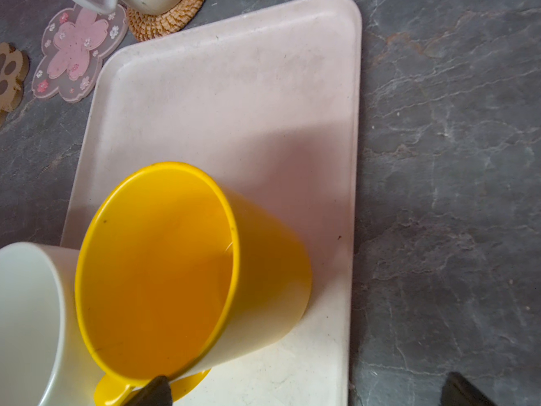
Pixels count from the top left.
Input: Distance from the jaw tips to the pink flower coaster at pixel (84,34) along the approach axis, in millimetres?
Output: 339 millimeters
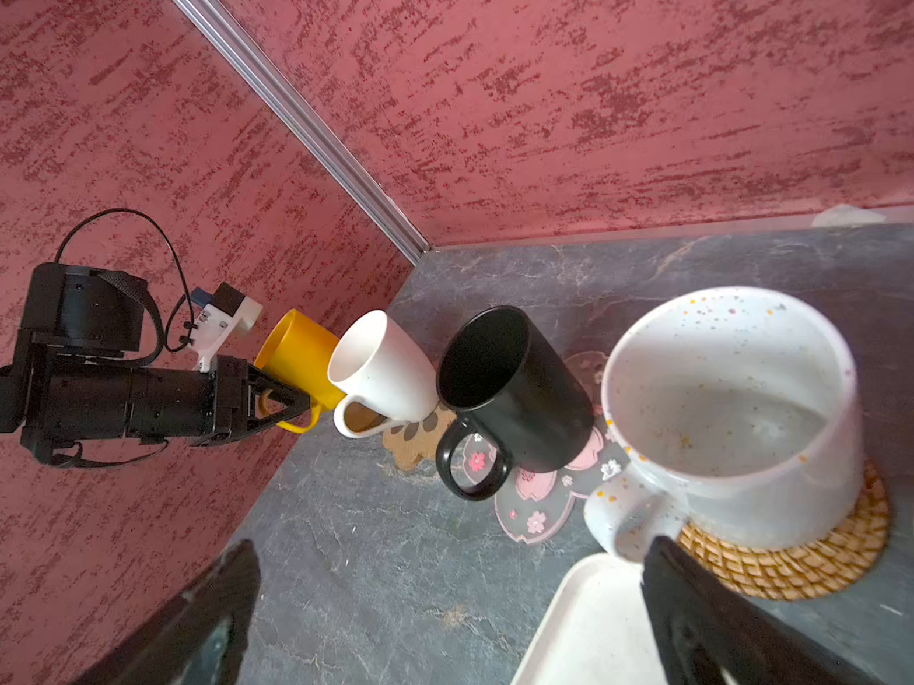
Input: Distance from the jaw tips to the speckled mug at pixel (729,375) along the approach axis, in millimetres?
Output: 125 millimeters
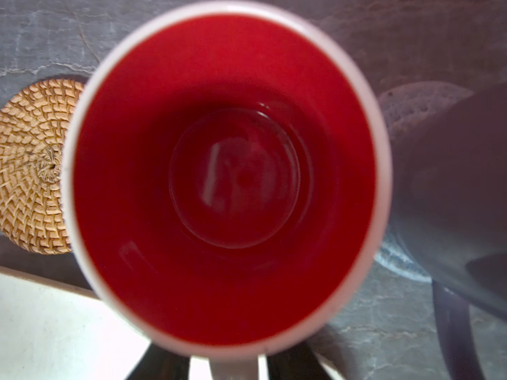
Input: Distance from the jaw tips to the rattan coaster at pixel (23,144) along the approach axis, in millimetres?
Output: 83 millimeters
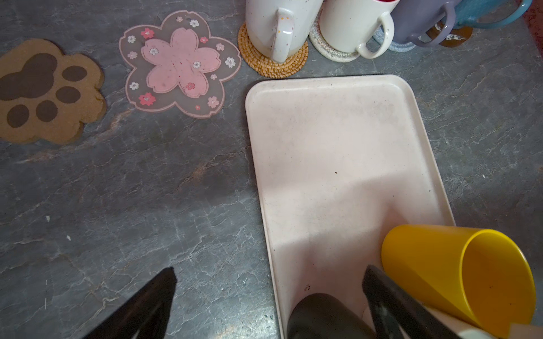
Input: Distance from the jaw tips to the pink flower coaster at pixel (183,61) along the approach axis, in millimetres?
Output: 232 millimeters
